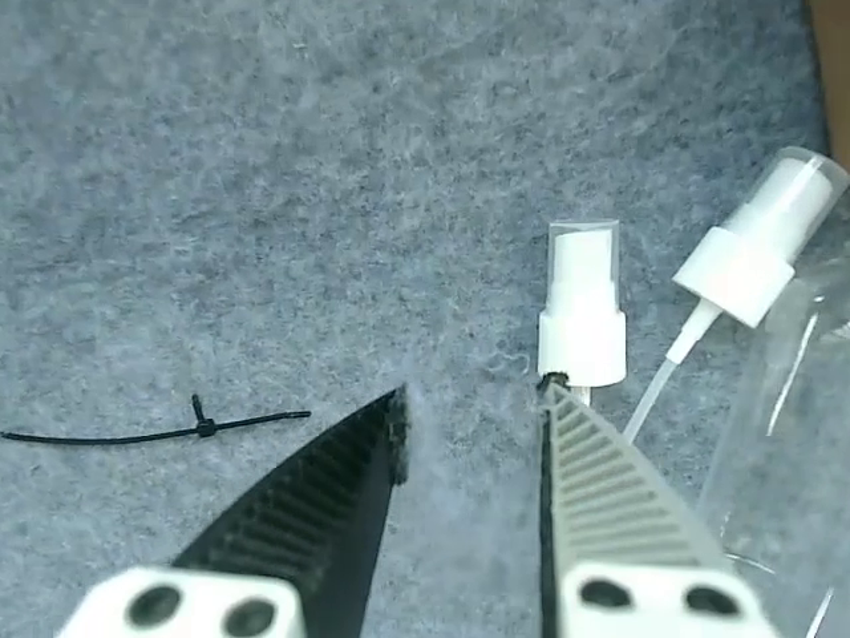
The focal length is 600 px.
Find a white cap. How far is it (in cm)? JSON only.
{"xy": [582, 322], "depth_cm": 15.2}
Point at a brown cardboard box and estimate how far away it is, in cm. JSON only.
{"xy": [837, 59], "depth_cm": 13.3}
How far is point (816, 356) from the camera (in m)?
0.165
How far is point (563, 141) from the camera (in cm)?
15.8
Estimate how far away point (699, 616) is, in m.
0.071
